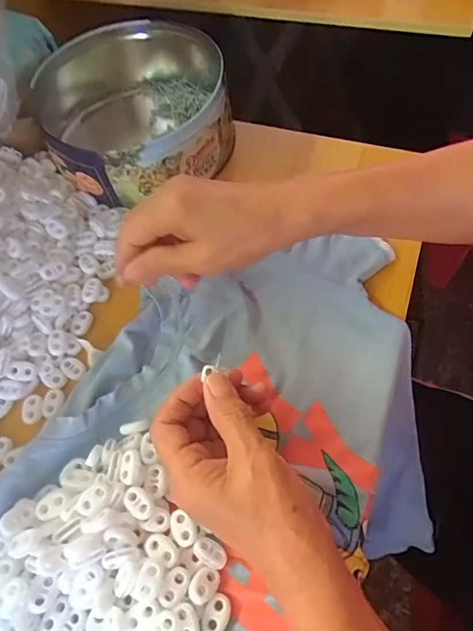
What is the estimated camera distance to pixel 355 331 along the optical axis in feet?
1.197

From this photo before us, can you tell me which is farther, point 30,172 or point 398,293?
point 30,172

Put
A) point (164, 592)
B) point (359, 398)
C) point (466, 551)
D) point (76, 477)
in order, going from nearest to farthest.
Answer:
point (164, 592)
point (76, 477)
point (359, 398)
point (466, 551)

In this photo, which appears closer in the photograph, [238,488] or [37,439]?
[238,488]

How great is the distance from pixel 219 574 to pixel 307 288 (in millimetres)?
220

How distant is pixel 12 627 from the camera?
275mm

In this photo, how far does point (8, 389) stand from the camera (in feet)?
1.156

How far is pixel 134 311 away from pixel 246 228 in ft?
0.467

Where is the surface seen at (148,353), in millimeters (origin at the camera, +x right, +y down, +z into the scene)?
(-69, 30, 363)

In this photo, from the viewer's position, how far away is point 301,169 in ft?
1.681

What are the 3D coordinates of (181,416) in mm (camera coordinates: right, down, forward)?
(-34, 63, 287)

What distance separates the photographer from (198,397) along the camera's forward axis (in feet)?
0.962

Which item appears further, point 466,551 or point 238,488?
point 466,551

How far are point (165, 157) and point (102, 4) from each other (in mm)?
429

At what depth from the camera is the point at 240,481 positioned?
25.0 cm

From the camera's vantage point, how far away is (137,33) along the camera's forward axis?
476 millimetres

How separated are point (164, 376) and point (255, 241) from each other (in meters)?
0.127

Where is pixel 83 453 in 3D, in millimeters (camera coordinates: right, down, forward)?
(-110, 99, 332)

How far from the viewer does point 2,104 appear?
0.433m

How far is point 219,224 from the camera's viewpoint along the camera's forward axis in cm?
30.1

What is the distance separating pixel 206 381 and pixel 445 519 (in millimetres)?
314

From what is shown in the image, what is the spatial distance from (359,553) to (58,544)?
0.623 ft

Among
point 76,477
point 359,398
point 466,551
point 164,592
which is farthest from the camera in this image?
point 466,551
